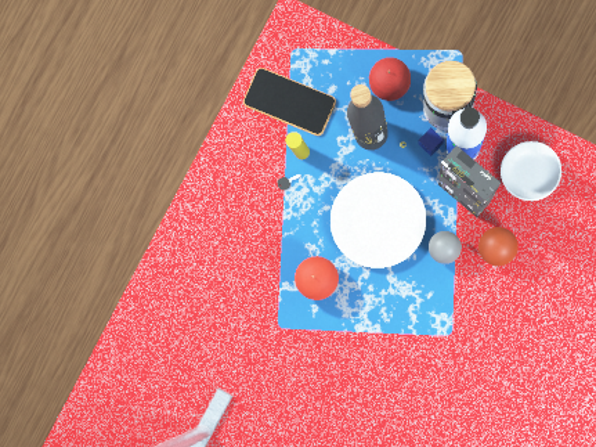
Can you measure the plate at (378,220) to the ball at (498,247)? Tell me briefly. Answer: It comes to 22 cm.
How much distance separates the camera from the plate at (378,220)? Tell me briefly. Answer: It's about 133 cm away.
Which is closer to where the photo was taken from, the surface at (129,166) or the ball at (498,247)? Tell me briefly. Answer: the ball at (498,247)
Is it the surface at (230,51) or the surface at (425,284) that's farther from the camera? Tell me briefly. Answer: The surface at (230,51) is further.
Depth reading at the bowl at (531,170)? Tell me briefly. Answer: Around 130 cm.
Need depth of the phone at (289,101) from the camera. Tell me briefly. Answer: I'd say 138 cm.
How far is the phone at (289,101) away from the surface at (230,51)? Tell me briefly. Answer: I'd say 107 cm.
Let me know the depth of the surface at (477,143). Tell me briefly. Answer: The depth is 120 cm.
